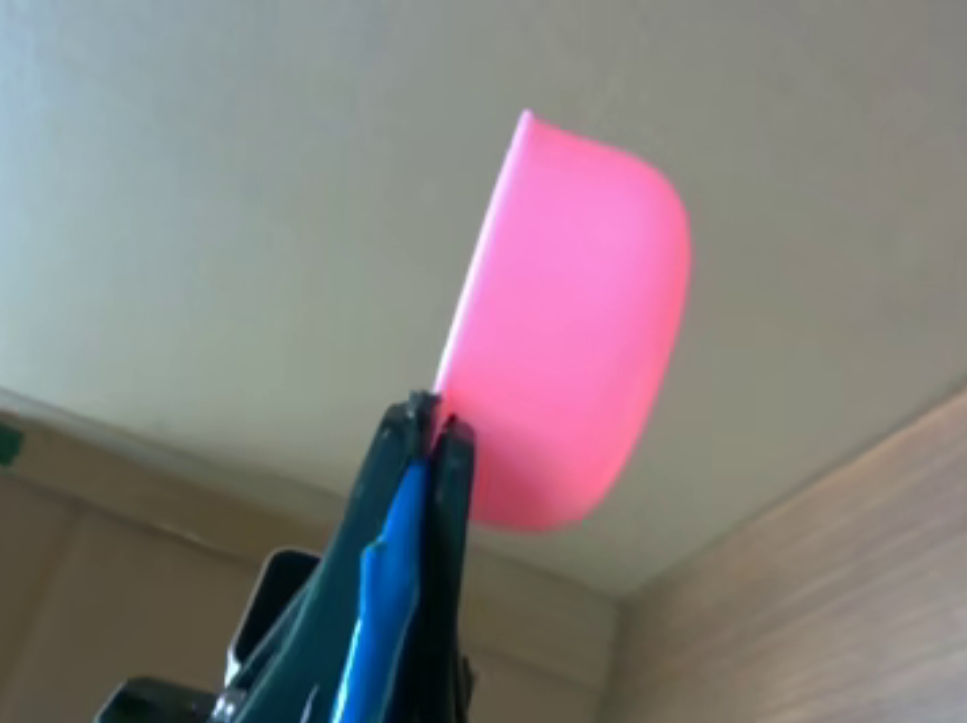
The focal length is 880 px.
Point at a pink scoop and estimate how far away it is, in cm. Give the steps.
Location: (575, 288)
Edge pixels: (503, 526), (619, 151)
Size in pixels = √((619 − 503)² + (526 − 151)²) = 393 px
Physical size ≈ 6.1 cm
Depth = focal length × physical size ÷ size in pixels = 880 × 6.1 ÷ 393 = 13.7 cm
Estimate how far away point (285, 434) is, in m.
0.876
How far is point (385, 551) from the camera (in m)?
0.114
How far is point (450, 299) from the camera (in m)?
0.628
